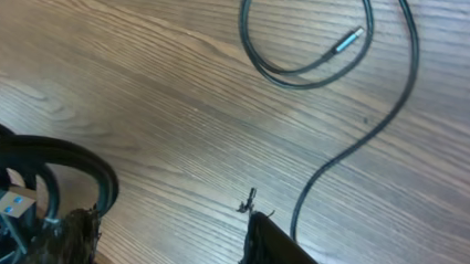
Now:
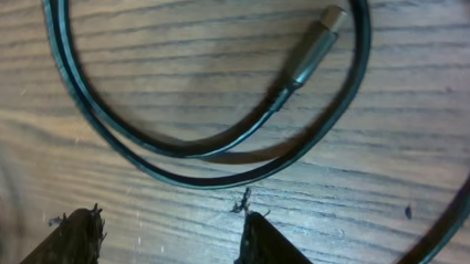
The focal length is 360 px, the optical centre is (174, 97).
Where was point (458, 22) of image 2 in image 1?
[404, 46]
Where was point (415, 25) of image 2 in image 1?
[388, 43]
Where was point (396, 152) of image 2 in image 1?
[367, 93]
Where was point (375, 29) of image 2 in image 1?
[373, 40]
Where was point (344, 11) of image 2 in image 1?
[364, 30]
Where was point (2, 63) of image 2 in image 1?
[209, 12]
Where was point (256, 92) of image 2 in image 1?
[318, 53]
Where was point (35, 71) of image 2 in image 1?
[223, 19]
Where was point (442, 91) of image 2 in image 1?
[392, 71]
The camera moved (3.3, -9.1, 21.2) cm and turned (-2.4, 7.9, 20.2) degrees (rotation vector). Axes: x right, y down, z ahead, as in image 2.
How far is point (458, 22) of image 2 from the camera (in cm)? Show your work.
In image 1: (404, 46)
Lens distortion: small
Without the rotation = (404, 46) rotated by (2.4, -7.9, -20.2) degrees = (311, -29)
Disparity in x = 311 - 458 = -147 px
Pixels from centre = 311 - 174 = 137 px
Depth = (focal length · move right - pixels from centre · move ahead) / disparity = (360 · 3.3 - 137 · 21.2) / (-147) = (1188 - 2904.4) / (-147) = -1716.4 / (-147) = 11.7 cm
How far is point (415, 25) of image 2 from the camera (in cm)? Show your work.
In image 1: (388, 43)
Lens distortion: small
Without the rotation = (388, 43) rotated by (2.4, -7.9, -20.2) degrees = (297, -27)
Disparity in x = 297 - 415 = -118 px
Pixels from centre = 297 - 174 = 123 px
Depth = (focal length · move right - pixels from centre · move ahead) / disparity = (360 · 3.3 - 123 · 21.2) / (-118) = (1188 - 2607.6) / (-118) = -1419.6 / (-118) = 12.0 cm
